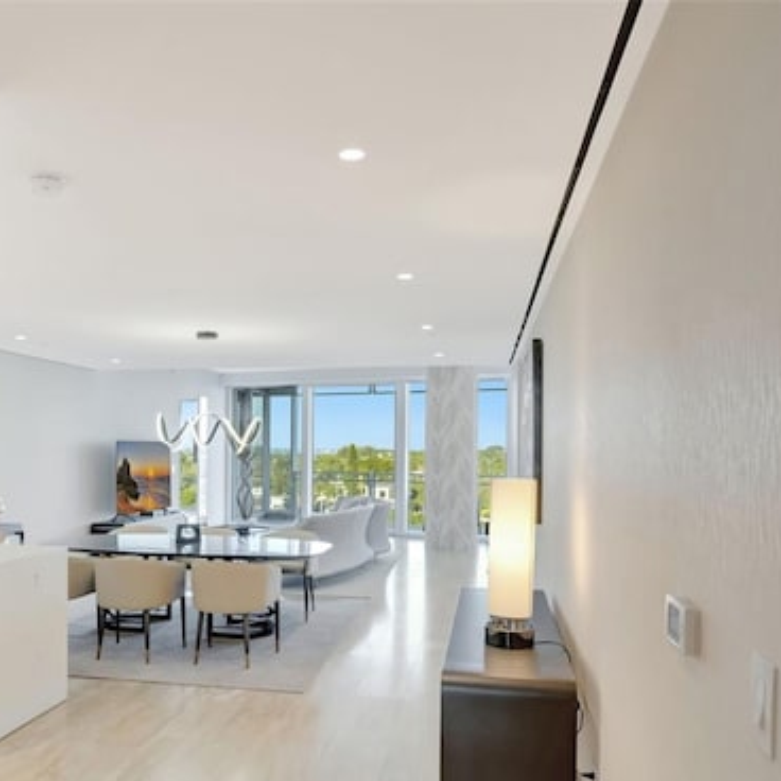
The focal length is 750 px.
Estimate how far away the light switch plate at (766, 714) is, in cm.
106.2
